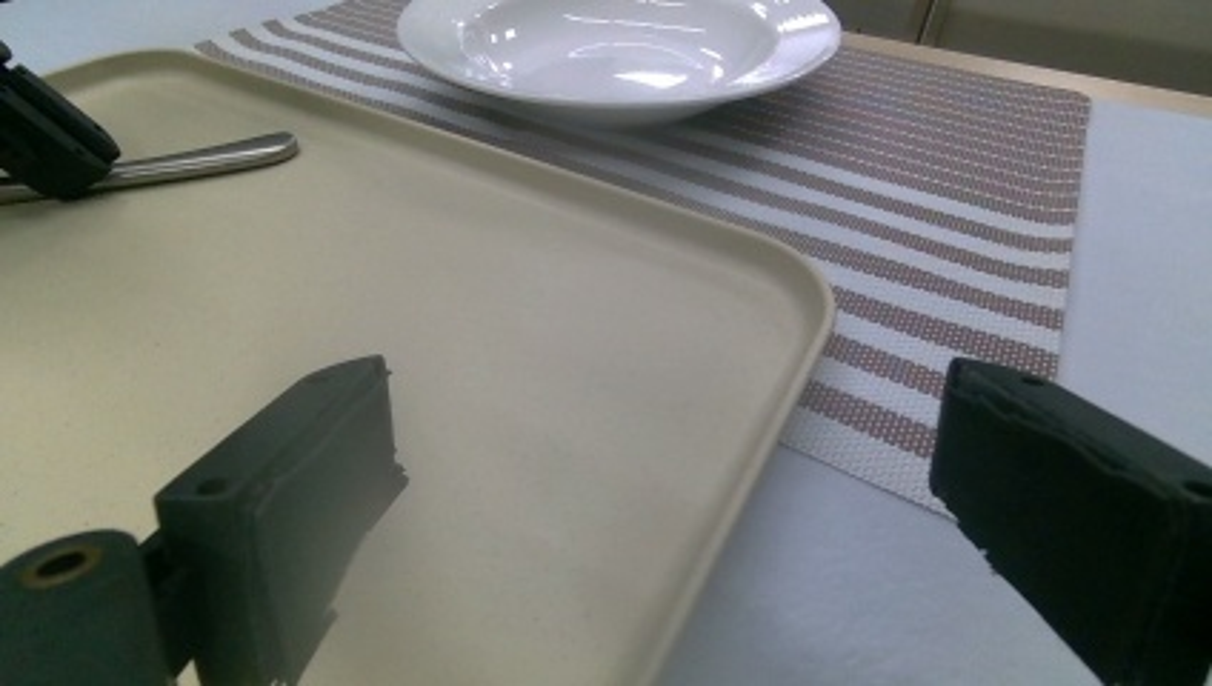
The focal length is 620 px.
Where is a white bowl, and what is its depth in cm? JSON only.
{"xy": [616, 64], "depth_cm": 32.2}
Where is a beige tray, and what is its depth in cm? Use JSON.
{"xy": [595, 327], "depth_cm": 18.6}
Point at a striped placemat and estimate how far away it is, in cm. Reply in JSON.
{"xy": [898, 164], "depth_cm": 26.0}
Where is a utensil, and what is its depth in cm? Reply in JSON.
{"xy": [250, 152], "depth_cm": 24.9}
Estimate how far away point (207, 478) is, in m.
0.060
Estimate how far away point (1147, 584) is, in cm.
6.4
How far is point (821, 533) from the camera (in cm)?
14.3
